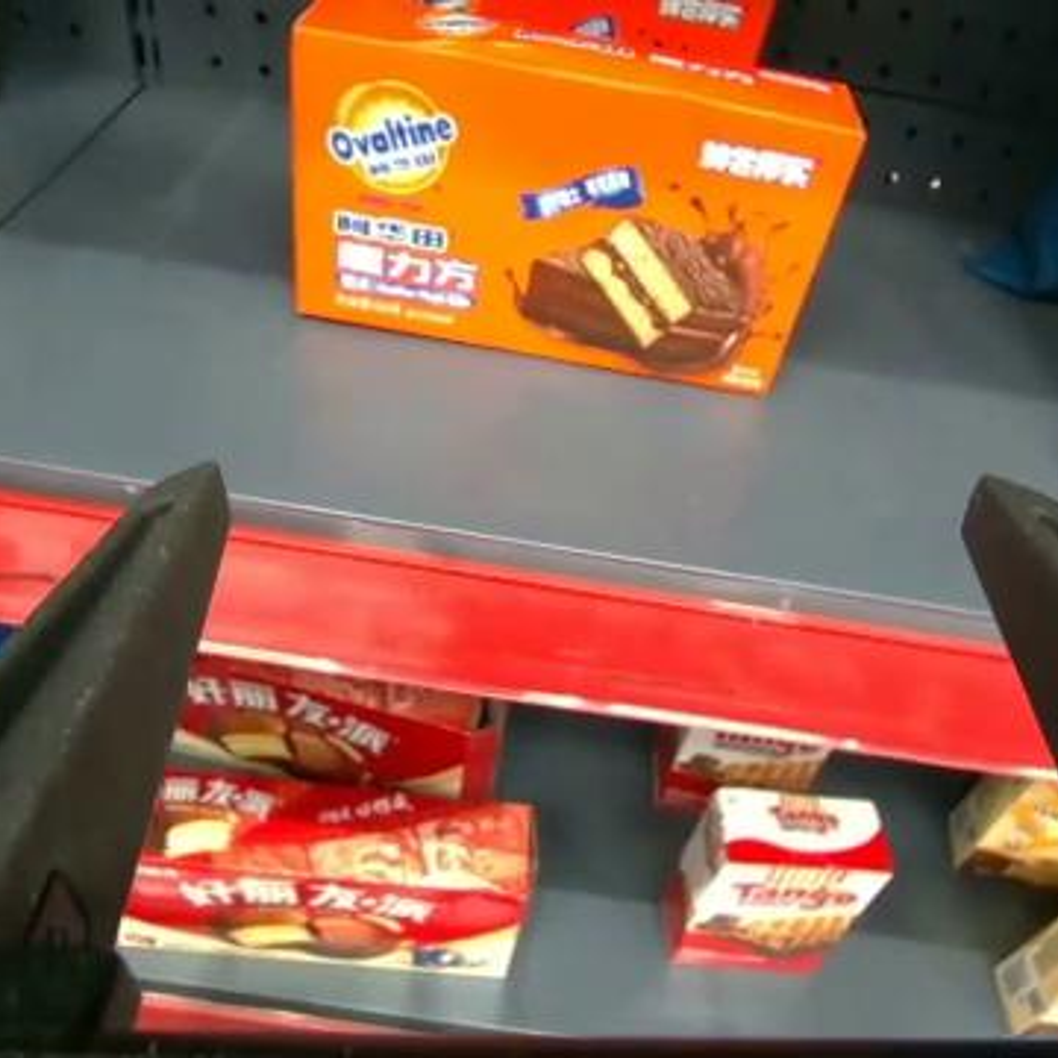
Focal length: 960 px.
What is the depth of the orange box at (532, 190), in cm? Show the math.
True span ≈ 18.8 cm
Edges: (294, 148), (824, 242)
Span in the image = √((824 − 294)² + (242 − 148)²) = 538 px
Distance from the camera = focal length × true span / span in the image = 960 × 18.8 / 538 = 33.5 cm
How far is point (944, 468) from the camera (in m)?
0.362
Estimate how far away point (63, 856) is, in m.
0.078
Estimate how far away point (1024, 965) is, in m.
0.649
